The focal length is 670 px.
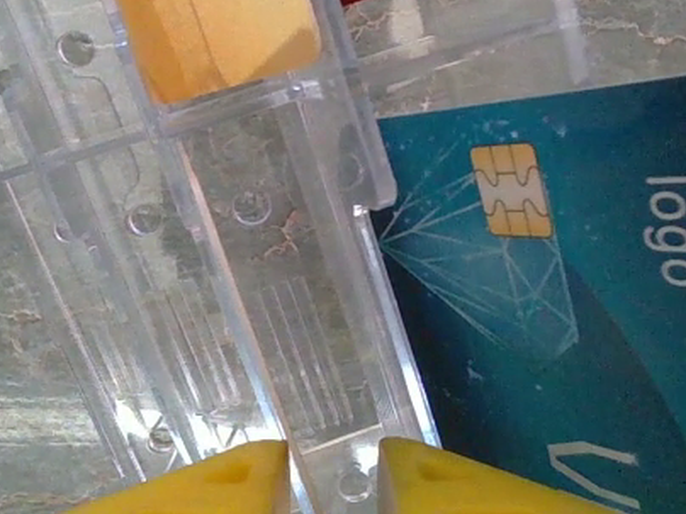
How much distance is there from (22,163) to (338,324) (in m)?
0.086

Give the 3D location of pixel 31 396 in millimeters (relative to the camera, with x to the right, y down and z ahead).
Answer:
(-82, 36, 174)

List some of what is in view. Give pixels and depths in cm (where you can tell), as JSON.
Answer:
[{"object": "tray", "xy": [209, 260], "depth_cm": 16.6}, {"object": "blue card", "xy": [615, 329]}]

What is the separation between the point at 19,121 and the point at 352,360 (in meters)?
0.100

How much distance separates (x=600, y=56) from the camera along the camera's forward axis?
6.29 inches

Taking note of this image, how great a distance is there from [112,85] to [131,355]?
6.9 cm

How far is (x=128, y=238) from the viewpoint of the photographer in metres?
0.163

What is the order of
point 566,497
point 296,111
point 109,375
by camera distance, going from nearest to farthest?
point 566,497 < point 296,111 < point 109,375

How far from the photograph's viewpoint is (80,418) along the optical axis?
177mm

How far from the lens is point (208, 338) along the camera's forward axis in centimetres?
17.3

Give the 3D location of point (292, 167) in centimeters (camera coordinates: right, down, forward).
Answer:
(-1.2, -2.2, 15.8)

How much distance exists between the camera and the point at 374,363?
17.5 cm

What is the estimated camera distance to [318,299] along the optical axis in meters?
0.169

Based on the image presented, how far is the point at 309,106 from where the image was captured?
0.152 meters

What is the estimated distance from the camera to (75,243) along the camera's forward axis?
16.3cm

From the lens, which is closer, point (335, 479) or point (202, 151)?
point (202, 151)

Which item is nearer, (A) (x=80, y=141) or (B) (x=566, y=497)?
(B) (x=566, y=497)

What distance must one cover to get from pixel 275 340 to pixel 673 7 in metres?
0.128
